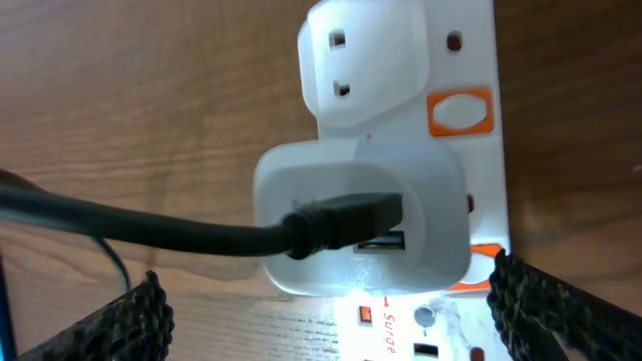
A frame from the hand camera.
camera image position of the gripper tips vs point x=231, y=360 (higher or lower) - higher
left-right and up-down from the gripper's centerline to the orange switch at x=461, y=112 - 0.048 m to the right, 0.046 m up
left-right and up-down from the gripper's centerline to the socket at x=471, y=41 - 0.050 m to the right, 0.068 m up
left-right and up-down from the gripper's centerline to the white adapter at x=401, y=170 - 0.022 m to the right, 0.038 m up
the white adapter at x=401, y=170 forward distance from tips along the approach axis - 0.007 m
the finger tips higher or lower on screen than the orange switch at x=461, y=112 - lower
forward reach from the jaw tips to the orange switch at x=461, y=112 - 0.036 m
